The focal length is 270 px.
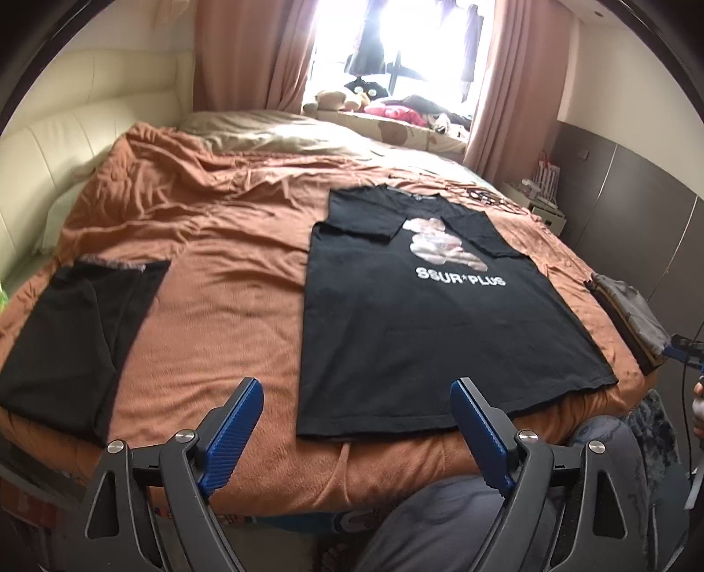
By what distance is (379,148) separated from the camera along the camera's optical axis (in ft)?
4.301

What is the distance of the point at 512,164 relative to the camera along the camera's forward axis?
1.481 metres

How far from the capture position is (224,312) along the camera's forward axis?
1.087ft

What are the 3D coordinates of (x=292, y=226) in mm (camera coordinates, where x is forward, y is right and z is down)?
(547, -127, -166)

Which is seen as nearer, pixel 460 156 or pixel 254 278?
pixel 254 278

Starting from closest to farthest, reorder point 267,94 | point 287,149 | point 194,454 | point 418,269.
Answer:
point 194,454
point 418,269
point 287,149
point 267,94

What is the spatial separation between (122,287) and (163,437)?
0.239 meters

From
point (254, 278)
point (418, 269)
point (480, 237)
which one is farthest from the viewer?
point (480, 237)

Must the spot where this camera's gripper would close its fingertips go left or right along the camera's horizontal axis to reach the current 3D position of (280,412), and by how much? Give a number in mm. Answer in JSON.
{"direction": "left", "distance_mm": 71}

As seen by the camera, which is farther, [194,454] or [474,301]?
[474,301]

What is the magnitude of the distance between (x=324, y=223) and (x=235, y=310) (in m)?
0.288

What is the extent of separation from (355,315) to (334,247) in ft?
0.597

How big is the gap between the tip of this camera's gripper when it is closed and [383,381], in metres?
0.165

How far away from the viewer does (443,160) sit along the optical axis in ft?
4.747

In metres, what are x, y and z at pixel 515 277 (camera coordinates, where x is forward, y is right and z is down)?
(0.510, 0.355, -0.058)

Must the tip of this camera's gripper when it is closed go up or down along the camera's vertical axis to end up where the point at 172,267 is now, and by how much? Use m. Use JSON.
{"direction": "up", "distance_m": 0.097}

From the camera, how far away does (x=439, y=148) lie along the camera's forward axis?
1567mm

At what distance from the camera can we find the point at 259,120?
3.541 ft

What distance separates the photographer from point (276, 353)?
300mm

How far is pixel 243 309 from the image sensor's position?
341mm

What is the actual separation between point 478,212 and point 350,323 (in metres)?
0.650

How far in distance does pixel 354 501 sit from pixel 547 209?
195.7cm

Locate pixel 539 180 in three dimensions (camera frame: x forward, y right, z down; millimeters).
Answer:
(1467, 1357, -903)

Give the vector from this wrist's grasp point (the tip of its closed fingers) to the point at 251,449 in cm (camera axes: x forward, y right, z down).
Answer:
(7.7, -9.2, 9.6)

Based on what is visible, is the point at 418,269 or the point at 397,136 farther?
the point at 397,136

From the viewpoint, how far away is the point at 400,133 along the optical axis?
148.6cm

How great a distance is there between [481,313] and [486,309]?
18mm
